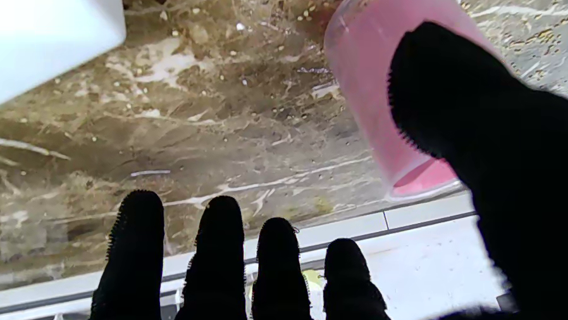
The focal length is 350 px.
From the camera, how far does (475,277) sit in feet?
2.238

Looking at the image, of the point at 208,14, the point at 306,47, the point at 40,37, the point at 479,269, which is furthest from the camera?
the point at 479,269

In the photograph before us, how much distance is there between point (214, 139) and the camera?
22.2 centimetres

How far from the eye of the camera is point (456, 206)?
2.428 ft

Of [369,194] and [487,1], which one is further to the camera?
[369,194]

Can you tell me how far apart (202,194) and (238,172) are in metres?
0.043

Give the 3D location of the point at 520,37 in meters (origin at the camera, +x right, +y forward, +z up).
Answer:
(0.154, 0.221, 0.080)

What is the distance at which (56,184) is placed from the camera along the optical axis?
0.697ft

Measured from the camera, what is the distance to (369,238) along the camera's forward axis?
65.9 cm

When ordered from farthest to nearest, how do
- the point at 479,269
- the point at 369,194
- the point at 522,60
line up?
the point at 479,269 > the point at 369,194 > the point at 522,60

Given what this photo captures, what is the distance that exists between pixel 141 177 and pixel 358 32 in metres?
0.174

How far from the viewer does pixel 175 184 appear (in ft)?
0.864

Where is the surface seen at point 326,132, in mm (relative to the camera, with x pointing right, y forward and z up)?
(32, 261, 21)

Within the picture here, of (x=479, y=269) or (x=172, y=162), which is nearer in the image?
(x=172, y=162)

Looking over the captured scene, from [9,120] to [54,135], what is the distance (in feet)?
0.068

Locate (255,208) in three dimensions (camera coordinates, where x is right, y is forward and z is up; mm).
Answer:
(-30, 375, -52)

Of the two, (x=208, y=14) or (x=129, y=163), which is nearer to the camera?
(x=208, y=14)

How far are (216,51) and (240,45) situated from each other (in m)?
0.011

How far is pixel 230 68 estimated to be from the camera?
0.166 meters

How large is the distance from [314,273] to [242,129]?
1.414 feet

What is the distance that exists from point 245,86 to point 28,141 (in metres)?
0.110

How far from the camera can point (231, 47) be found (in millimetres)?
154

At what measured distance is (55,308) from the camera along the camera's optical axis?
43.7cm
